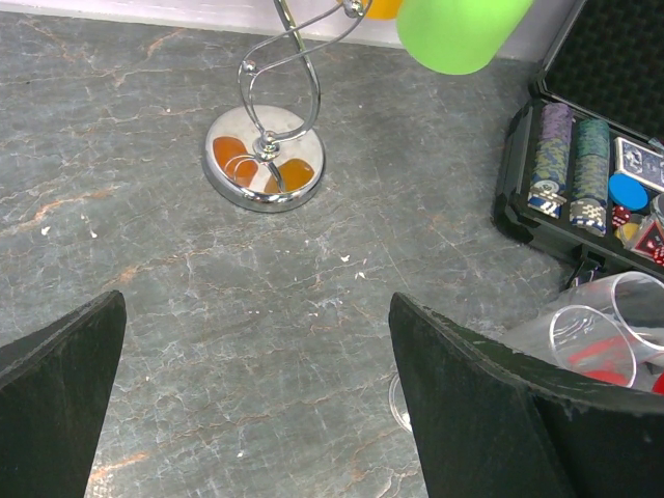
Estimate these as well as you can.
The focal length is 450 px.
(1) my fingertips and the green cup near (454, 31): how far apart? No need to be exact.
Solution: 11 in
